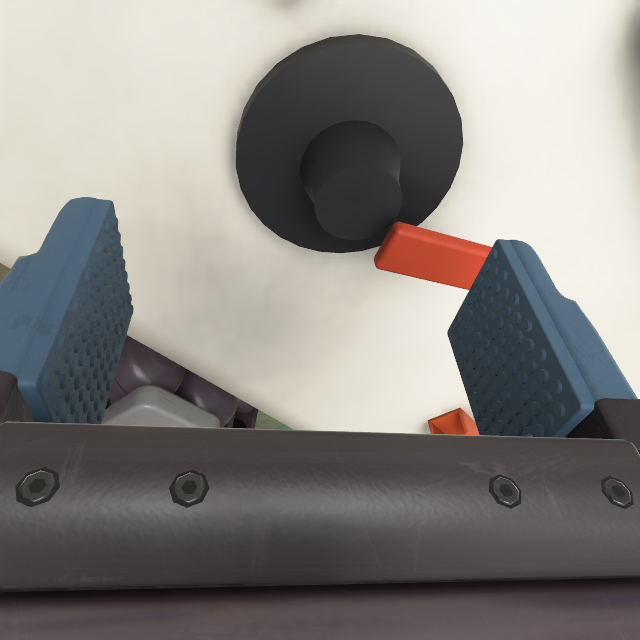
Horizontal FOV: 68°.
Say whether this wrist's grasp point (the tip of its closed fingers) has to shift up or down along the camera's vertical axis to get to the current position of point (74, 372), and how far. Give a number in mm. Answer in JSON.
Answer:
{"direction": "down", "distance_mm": 22}

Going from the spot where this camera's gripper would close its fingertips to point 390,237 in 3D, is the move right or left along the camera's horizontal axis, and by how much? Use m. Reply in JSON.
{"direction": "right", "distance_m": 0.029}

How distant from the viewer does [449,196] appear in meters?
0.21

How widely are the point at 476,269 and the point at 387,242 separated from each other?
0.04 metres

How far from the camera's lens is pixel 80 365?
9.4 cm

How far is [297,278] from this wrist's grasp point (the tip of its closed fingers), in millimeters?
114

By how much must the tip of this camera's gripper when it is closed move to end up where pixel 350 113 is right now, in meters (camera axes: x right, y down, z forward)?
(0.015, -0.062, 0.041)

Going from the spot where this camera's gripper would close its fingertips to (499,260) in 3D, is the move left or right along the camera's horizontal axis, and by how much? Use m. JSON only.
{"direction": "right", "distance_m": 0.050}

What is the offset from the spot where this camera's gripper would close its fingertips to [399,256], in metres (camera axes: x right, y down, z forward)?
(0.033, -0.012, 0.047)

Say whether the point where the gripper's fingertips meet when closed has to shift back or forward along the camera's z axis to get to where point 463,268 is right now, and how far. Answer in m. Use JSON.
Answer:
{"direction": "forward", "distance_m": 0.055}

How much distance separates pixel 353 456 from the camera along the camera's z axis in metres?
0.07

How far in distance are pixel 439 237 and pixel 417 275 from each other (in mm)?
18

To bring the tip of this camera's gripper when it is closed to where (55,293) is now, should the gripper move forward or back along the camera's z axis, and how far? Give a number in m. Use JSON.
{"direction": "back", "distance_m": 0.043}

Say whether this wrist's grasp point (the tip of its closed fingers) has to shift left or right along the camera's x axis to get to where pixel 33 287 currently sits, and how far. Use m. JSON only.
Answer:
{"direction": "left", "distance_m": 0.048}

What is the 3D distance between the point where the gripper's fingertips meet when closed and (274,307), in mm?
130

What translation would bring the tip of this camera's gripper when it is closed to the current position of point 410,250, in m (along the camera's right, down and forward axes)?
(0.037, -0.014, 0.045)

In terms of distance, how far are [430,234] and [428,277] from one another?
0.064ft

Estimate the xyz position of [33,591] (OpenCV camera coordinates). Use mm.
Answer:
(-32, 30, 53)

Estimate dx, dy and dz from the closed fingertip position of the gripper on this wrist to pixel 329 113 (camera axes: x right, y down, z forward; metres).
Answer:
(0.007, -0.062, 0.040)

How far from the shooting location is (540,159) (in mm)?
203
